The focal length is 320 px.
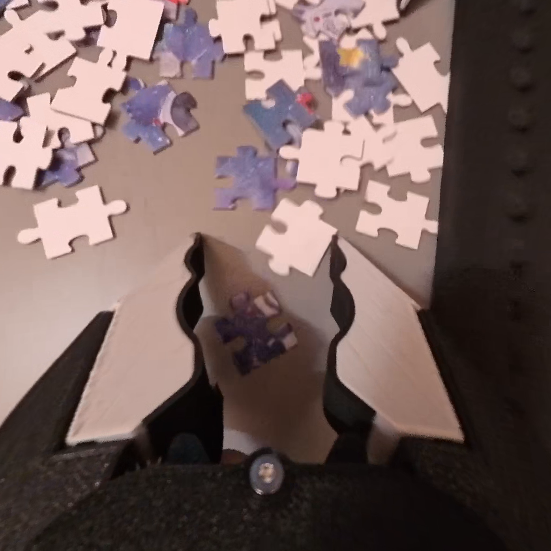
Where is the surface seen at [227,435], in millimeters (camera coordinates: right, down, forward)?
(-21, 70, 142)

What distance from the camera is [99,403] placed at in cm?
6.7

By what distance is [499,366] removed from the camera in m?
0.133

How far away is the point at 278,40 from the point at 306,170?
0.075m

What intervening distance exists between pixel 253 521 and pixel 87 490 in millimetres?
29

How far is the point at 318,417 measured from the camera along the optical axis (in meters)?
0.145

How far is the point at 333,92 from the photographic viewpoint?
166mm

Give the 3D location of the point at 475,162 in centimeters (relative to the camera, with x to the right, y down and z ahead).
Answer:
(9.5, -5.4, 15.0)

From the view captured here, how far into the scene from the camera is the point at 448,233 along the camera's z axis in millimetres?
153

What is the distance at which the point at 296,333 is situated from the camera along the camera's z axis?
150 mm

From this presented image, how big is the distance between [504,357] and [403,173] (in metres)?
0.095

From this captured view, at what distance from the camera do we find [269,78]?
0.165m

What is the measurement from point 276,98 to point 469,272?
0.127m

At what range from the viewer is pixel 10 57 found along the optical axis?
15.6 cm
